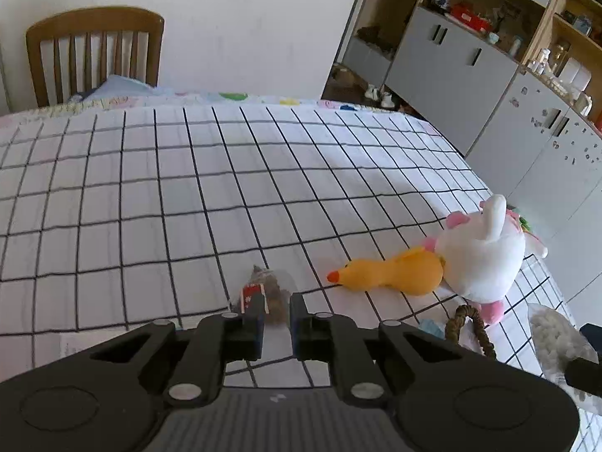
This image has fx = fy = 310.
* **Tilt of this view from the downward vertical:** 44 degrees
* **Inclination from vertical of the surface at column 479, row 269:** 18 degrees
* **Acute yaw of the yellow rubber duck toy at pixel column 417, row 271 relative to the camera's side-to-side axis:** 0 degrees
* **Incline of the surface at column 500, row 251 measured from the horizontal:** 49 degrees
